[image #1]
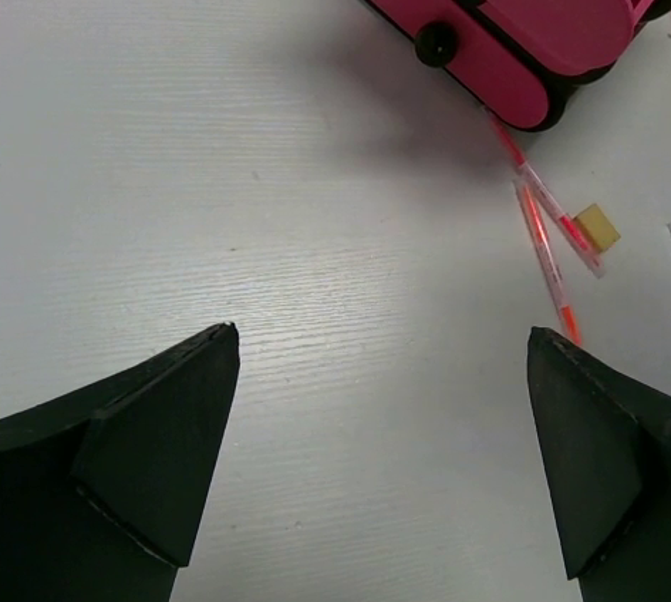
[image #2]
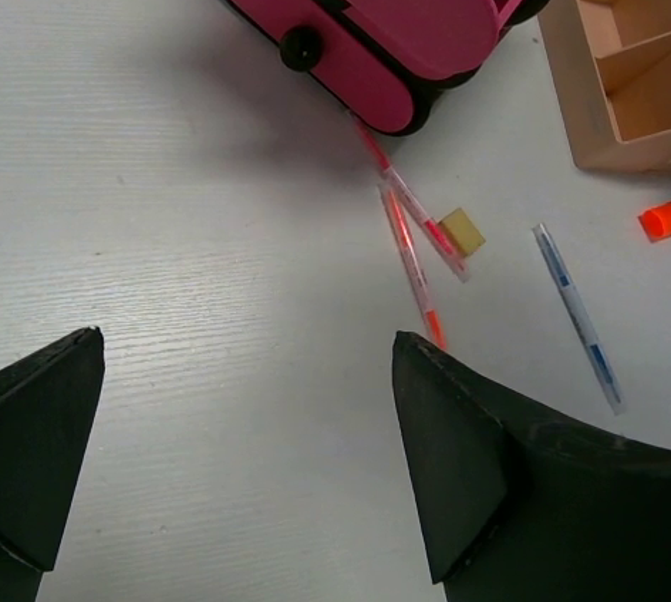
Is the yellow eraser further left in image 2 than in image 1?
Yes.
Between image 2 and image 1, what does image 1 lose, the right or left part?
Right.
